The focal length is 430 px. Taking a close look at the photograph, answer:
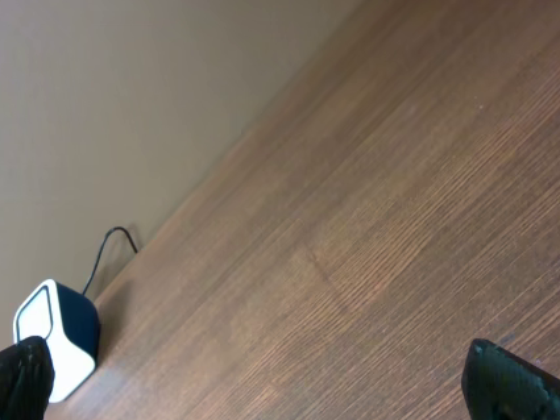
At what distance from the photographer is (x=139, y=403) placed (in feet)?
1.288

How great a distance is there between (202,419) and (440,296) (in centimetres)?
20.0

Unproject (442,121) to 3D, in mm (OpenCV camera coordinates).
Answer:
(126, -69, 337)

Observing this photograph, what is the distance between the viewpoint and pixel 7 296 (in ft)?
1.971

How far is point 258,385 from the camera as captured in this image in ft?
1.001

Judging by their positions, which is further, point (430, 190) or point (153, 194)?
point (153, 194)

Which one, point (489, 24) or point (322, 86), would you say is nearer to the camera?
point (489, 24)

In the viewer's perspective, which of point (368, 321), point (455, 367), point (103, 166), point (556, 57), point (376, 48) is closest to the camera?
point (455, 367)

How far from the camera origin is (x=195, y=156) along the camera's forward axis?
2.002 feet

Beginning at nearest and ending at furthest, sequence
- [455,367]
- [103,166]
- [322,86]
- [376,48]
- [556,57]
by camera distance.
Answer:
[455,367], [556,57], [376,48], [322,86], [103,166]

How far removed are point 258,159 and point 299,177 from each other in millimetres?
104

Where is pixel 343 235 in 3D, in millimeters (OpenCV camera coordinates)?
(49, 19, 338)

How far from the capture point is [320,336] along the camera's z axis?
29.4 cm

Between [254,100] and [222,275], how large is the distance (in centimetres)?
28.7

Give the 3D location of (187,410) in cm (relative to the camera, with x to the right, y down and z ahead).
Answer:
(-7.4, 16.1, 34.1)

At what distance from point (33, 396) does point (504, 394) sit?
0.093 meters

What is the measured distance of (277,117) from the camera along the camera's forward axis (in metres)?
0.558

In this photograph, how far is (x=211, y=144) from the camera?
0.610 metres

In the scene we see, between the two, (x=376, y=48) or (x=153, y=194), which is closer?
(x=376, y=48)

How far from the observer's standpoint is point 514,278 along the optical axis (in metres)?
0.228

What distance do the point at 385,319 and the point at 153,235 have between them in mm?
448

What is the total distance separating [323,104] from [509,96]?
0.729ft

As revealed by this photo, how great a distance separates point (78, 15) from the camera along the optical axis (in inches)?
19.71
